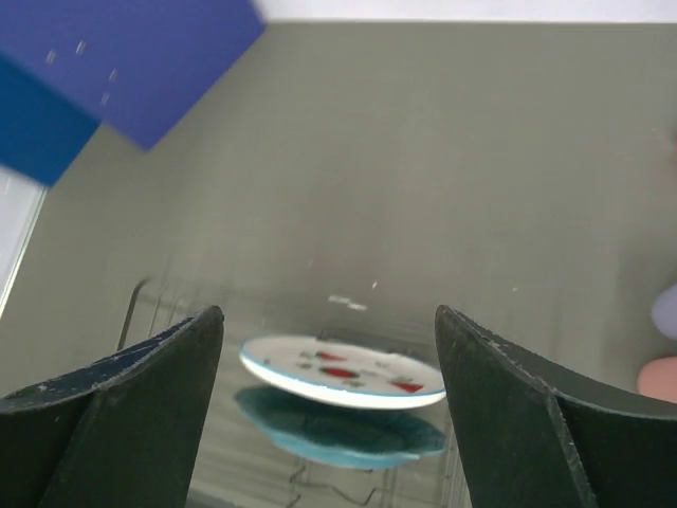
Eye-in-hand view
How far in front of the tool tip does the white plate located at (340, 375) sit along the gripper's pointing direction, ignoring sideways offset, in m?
0.091 m
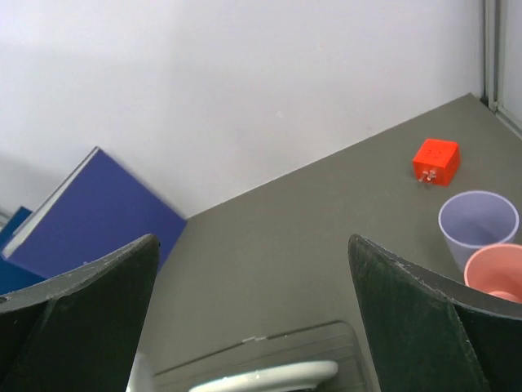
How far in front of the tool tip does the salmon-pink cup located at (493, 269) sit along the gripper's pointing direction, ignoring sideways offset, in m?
0.109 m
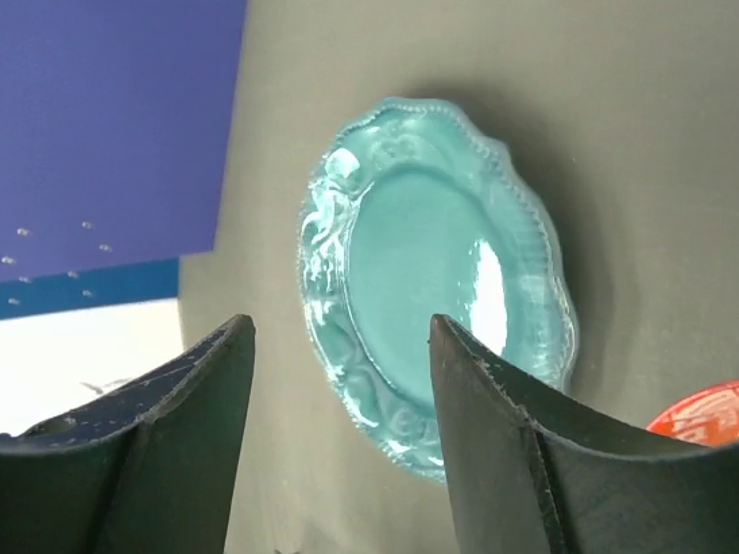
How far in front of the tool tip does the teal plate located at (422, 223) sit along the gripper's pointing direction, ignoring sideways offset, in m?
0.118 m
